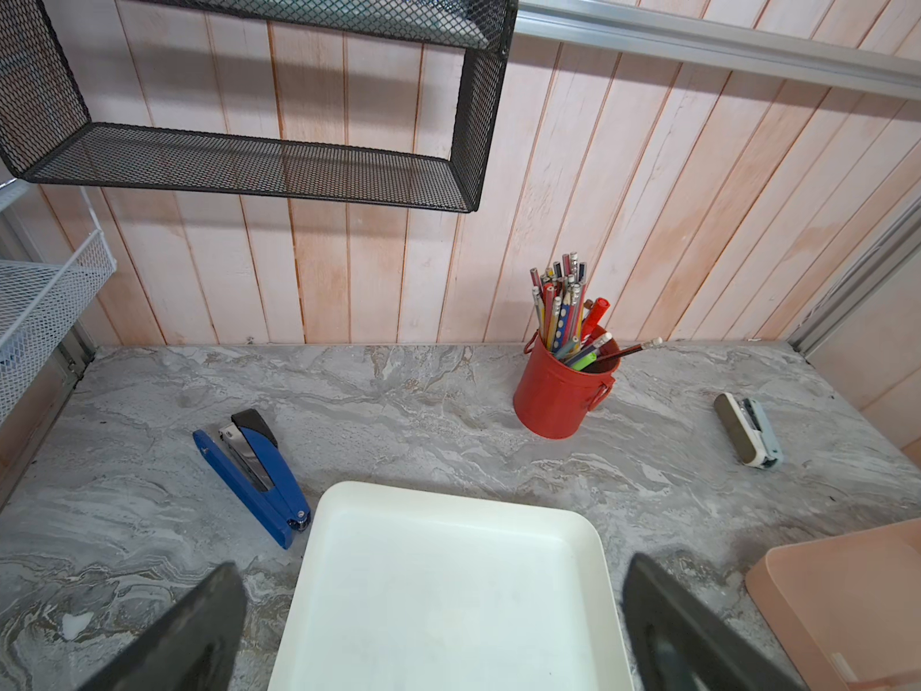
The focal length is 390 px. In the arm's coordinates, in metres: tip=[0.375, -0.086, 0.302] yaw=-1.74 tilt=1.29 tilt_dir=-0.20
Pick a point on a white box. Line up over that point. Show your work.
White box: at (320, 508)
Where the gripper would land: below the image
Error right in the image: about -0.074 m
Error up in the image: about 0.132 m
Image right, in the arm's axes = (cos(yaw), sin(yaw)) = (cos(-1.74), sin(-1.74)) = (-0.168, -0.986)
Image up, in the arm's axes = (-sin(yaw), cos(yaw)) = (0.986, -0.168)
Move = error right * image right + error up * image up = -0.074 * (-0.168, -0.986) + 0.132 * (0.986, -0.168) = (0.143, 0.051) m
New position = tip + move = (0.375, -0.086) + (0.143, 0.051) = (0.518, -0.035) m
Distance to move = sqrt(0.143^2 + 0.051^2) = 0.152 m
Lined up to begin with (within 0.02 m)? 0.152 >= 0.02, so no
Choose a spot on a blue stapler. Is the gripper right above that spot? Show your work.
Blue stapler: at (254, 473)
Where the gripper would land: below the image
Error right in the image: about -0.148 m
Error up in the image: about 0.171 m
Image right, in the arm's axes = (cos(yaw), sin(yaw)) = (cos(-1.74), sin(-1.74)) = (-0.168, -0.986)
Image up, in the arm's axes = (-sin(yaw), cos(yaw)) = (0.986, -0.168)
Move = error right * image right + error up * image up = -0.148 * (-0.168, -0.986) + 0.171 * (0.986, -0.168) = (0.193, 0.117) m
New position = tip + move = (0.375, -0.086) + (0.193, 0.117) = (0.568, 0.031) m
Distance to move = sqrt(0.193^2 + 0.117^2) = 0.226 m
Lined up (within 0.02 m)? 0.226 >= 0.02, so no
